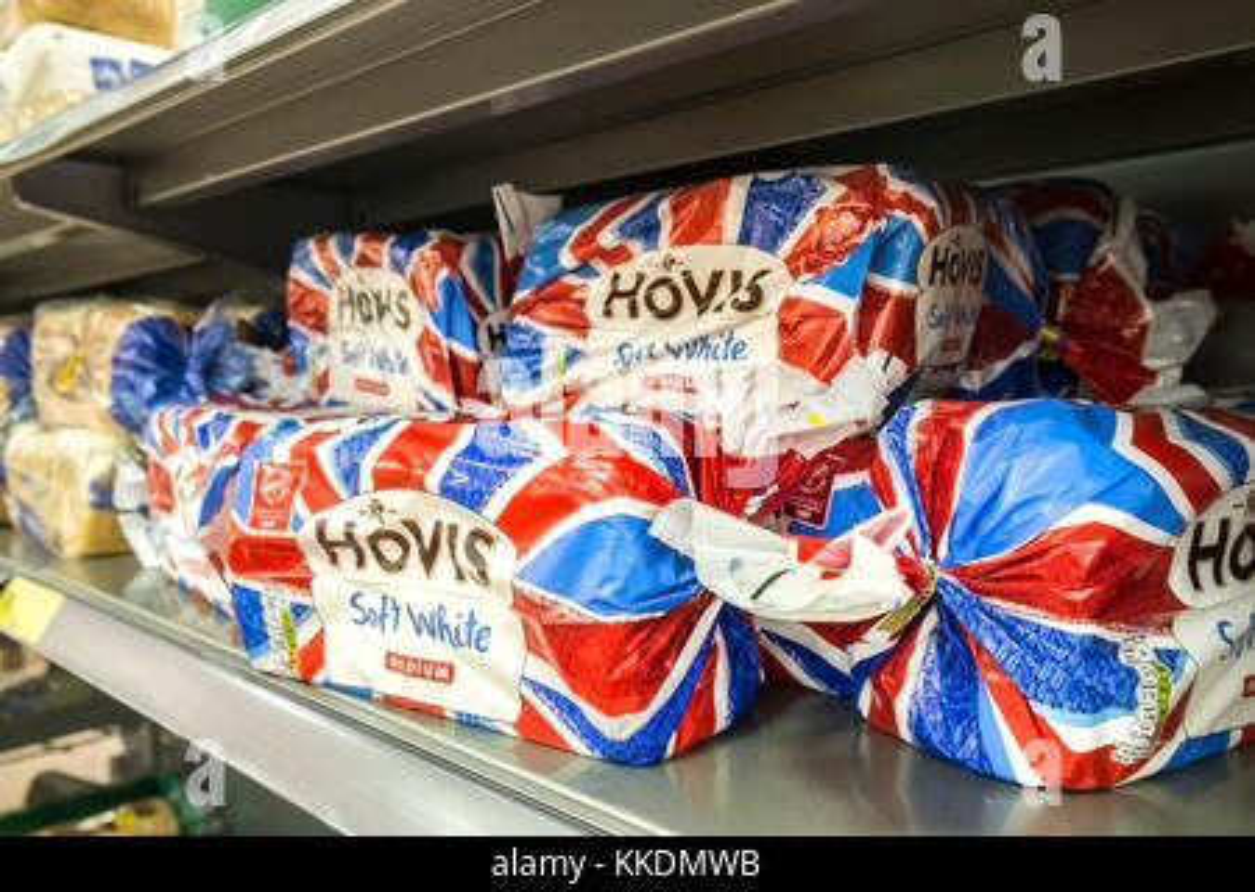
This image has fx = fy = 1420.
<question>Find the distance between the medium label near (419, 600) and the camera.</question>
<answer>66.5 centimetres</answer>
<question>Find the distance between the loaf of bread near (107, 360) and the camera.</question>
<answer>104.9 centimetres</answer>
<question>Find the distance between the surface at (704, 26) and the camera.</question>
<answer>58.1 centimetres</answer>
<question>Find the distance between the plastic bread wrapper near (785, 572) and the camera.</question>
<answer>57.3 centimetres</answer>
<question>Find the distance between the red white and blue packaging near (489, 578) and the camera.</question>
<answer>63.5 centimetres</answer>
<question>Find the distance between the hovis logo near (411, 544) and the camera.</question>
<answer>66.4 centimetres</answer>
